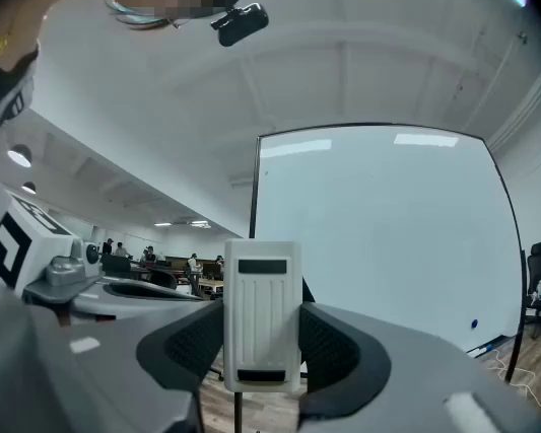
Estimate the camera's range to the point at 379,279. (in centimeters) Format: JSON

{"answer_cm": 39.5}

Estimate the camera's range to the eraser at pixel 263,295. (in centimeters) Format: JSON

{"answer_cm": 8.8}

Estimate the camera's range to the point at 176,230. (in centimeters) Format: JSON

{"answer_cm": 510.0}

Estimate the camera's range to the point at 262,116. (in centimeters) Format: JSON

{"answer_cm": 242.3}

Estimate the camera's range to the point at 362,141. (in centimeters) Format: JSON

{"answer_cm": 55.3}

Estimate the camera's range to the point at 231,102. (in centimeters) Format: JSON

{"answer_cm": 214.0}

